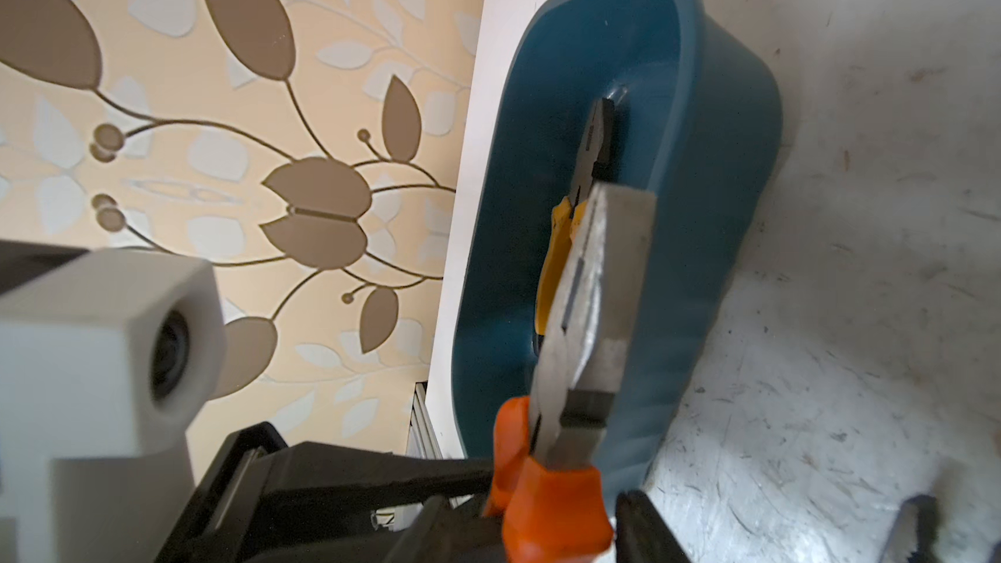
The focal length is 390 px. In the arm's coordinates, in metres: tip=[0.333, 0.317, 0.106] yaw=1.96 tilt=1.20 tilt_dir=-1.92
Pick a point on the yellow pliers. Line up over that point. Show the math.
Yellow pliers: at (595, 147)
Where the gripper would land: (780, 480)
Offset right in the image ≈ -0.073 m
Offset up in the image ≈ 0.159 m
Image right, in the arm's axes = (cos(yaw), sin(yaw)) = (cos(1.96), sin(1.96)) = (-0.379, 0.925)
Image up, in the arm's axes = (-sin(yaw), cos(yaw)) = (-0.925, -0.379)
Move = offset right * image right + offset up * image up = -0.073 * (-0.379, 0.925) + 0.159 * (-0.925, -0.379) = (-0.119, -0.128) m
New position = tip + move = (0.333, 0.317) + (-0.119, -0.128) = (0.214, 0.189) m
Length of the move = sqrt((-0.119)^2 + (-0.128)^2) = 0.175 m
Lined up already (within 0.02 m)? 0.175 >= 0.02, so no
